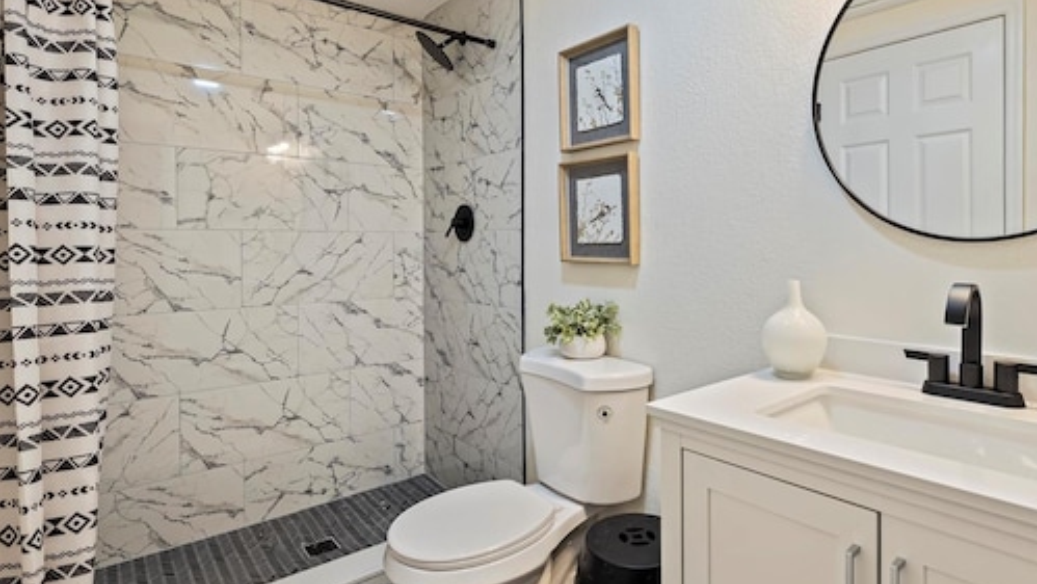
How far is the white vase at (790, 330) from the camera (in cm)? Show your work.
Edges: (794, 279), (794, 380)
Actual span ≈ 22.0 cm
Apparent span = 380 − 279 = 101 px
Focal length ≈ 550 px
Distance = focal length × actual span ÷ apparent span = 550 × 22.0 ÷ 101 = 119.8 cm
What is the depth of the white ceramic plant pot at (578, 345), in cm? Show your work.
Edges: (556, 349), (607, 346)
Actual span ≈ 15.9 cm
Apparent span = √((607 − 556)² + (349 − 346)²) = 51 px
Distance = focal length × actual span ÷ apparent span = 550 × 15.9 ÷ 51 = 171.5 cm
